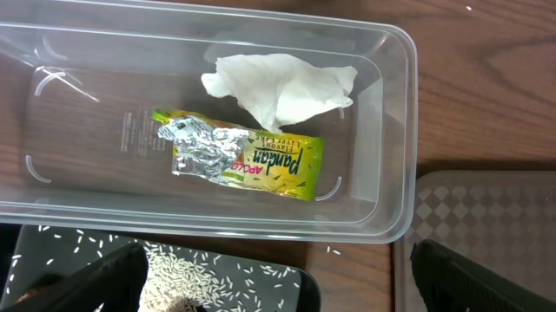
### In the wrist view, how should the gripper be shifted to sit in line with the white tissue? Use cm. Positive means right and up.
(+0.5, +2.5)

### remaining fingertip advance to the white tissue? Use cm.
13.7

